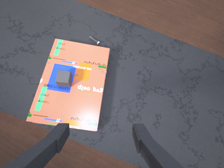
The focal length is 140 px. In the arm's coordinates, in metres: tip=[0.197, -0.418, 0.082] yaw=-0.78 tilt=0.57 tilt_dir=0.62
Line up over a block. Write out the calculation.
Block: pixel (64, 78)
Spot straight below the gripper: (97, 132)
Gap right in the image: about -0.067 m
Gap up in the image: about 0.090 m
Image right, in the arm's axes = (cos(yaw), sin(yaw)) = (cos(-0.78), sin(-0.78)) = (0.711, -0.703)
Image up, in the arm's axes = (-sin(yaw), cos(yaw)) = (0.703, 0.711)
Move = gap right * image right + gap up * image up = -0.067 * (0.711, -0.703) + 0.090 * (0.703, 0.711) = (0.016, 0.111) m
New position = tip + move = (0.197, -0.418) + (0.016, 0.111) = (0.213, -0.307) m
Distance to move = sqrt(0.016^2 + 0.111^2) = 0.112 m
Lined up before moving (within 0.02 m)? 0.112 >= 0.02, so no
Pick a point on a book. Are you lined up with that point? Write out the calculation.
Book: pixel (81, 91)
Spot straight below the gripper: (97, 132)
Gap right in the image: about -0.036 m
Gap up in the image: about 0.075 m
Image right, in the arm's axes = (cos(yaw), sin(yaw)) = (cos(-0.78), sin(-0.78)) = (0.711, -0.703)
Image up, in the arm's axes = (-sin(yaw), cos(yaw)) = (0.703, 0.711)
Move = gap right * image right + gap up * image up = -0.036 * (0.711, -0.703) + 0.075 * (0.703, 0.711) = (0.027, 0.079) m
New position = tip + move = (0.197, -0.418) + (0.027, 0.079) = (0.224, -0.339) m
Distance to move = sqrt(0.027^2 + 0.079^2) = 0.083 m
Lined up (within 0.02 m)? 0.083 >= 0.02, so no
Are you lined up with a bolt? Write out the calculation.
Bolt: pixel (94, 40)
Spot straight below the gripper: (97, 132)
Gap right in the image: about -0.018 m
Gap up in the image: about 0.219 m
Image right, in the arm's axes = (cos(yaw), sin(yaw)) = (cos(-0.78), sin(-0.78)) = (0.711, -0.703)
Image up, in the arm's axes = (-sin(yaw), cos(yaw)) = (0.703, 0.711)
Move = gap right * image right + gap up * image up = -0.018 * (0.711, -0.703) + 0.219 * (0.703, 0.711) = (0.141, 0.168) m
New position = tip + move = (0.197, -0.418) + (0.141, 0.168) = (0.338, -0.250) m
Distance to move = sqrt(0.141^2 + 0.168^2) = 0.219 m
Lined up (within 0.02 m)? 0.219 >= 0.02, so no
